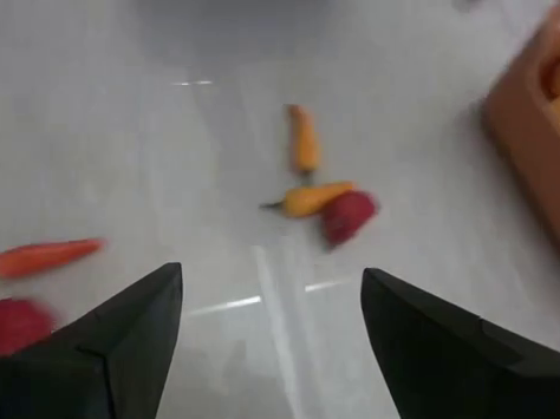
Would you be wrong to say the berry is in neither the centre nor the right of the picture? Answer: no
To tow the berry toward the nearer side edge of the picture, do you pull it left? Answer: yes
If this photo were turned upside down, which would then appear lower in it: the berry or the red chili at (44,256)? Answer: the red chili
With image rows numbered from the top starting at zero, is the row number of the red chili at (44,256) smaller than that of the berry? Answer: yes
